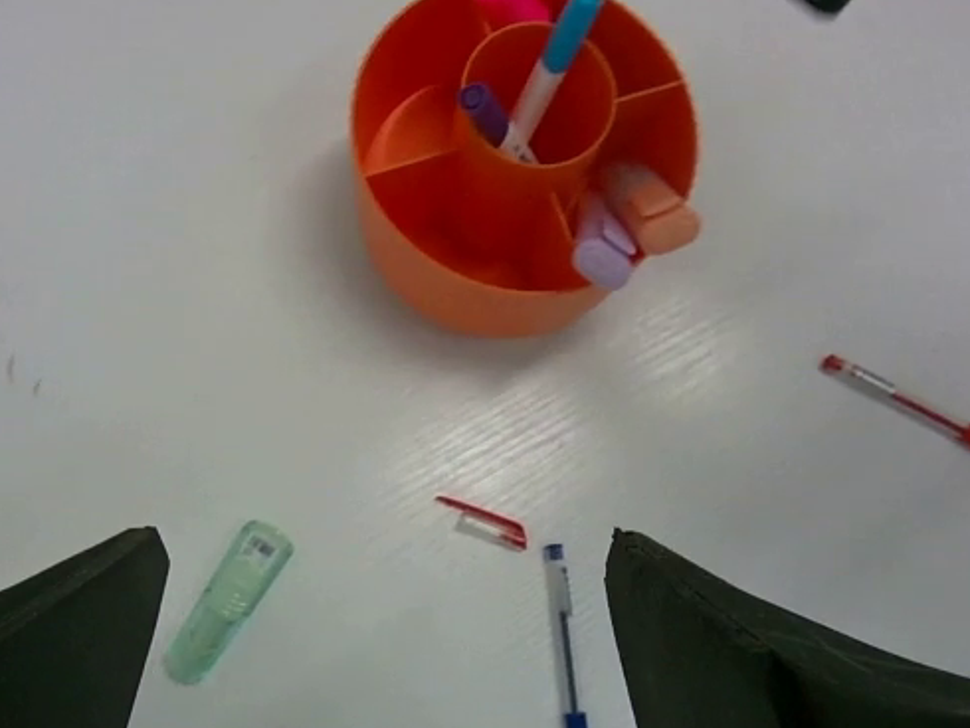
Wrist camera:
how far do the fingers have to go forward to get to the green marker located at 262,548
1. 12.5 centimeters
2. 24.2 centimeters
3. 6.4 centimeters
1
The green marker located at 262,548 right of the gripper?
1. Yes
2. No
2
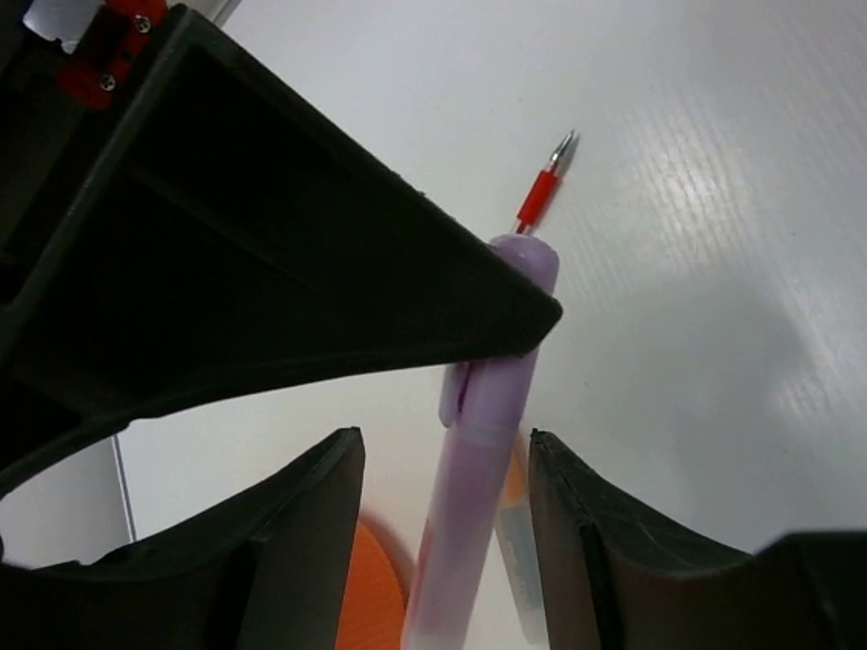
The lilac marker located at 484,393 right of the gripper?
1. Yes
2. No
1
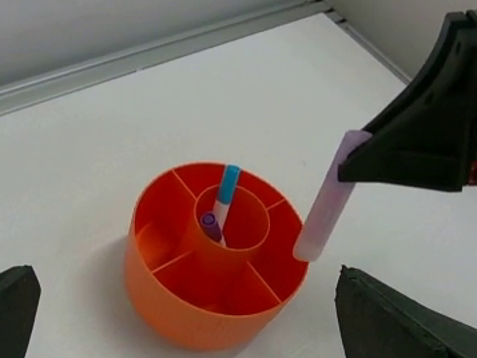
The orange tub located at 207,294 right of the gripper?
1. Yes
2. No
1
